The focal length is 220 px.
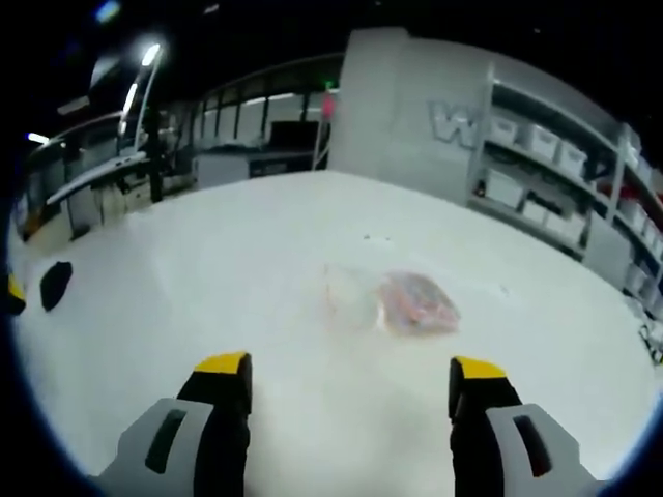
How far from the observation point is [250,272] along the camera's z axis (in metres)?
0.208

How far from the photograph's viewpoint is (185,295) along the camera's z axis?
0.160 metres

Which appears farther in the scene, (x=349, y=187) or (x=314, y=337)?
(x=349, y=187)

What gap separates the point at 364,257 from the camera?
0.890 ft

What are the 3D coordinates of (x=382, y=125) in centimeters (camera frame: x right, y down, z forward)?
(36.2, -123.7, 175.2)

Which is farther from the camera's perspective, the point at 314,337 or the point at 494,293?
the point at 494,293

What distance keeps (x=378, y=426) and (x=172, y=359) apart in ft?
0.468

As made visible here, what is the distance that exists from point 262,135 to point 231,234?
10.180ft

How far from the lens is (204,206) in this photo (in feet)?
1.179

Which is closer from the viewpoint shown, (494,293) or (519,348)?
(519,348)

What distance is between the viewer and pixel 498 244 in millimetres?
420

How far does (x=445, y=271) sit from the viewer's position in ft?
0.888

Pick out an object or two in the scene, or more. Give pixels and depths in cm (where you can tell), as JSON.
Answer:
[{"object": "bag", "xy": [388, 303]}, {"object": "desk", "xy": [207, 280], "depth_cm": 18.4}]

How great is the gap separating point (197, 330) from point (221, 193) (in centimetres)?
41.9

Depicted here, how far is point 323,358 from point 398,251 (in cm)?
20.1

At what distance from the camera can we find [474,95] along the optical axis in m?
1.261

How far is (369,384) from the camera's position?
0.124 meters

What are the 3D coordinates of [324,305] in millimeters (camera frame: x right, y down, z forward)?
(-17, 42, 185)
